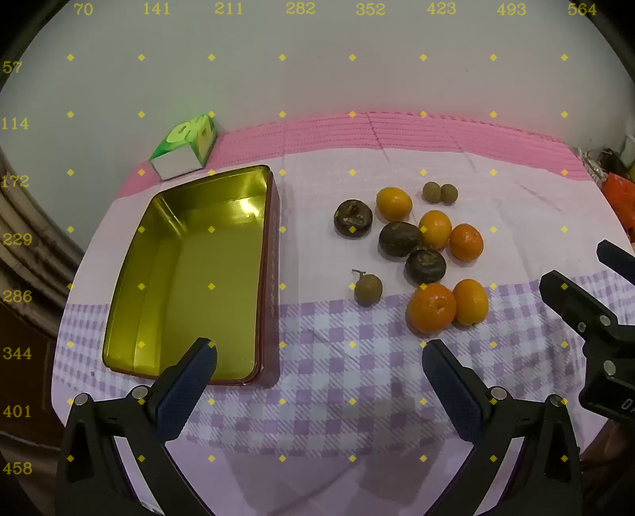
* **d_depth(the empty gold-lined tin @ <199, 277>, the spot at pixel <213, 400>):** 2.7 inches
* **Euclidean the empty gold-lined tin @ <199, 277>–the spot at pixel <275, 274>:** 3.8 inches
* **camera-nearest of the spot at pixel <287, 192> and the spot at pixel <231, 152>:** The spot at pixel <287, 192>
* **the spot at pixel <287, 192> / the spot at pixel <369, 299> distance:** 7.1 inches
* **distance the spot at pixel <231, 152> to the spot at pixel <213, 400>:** 15.5 inches
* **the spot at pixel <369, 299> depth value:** 8.0 inches
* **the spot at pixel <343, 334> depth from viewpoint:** 8.0 inches
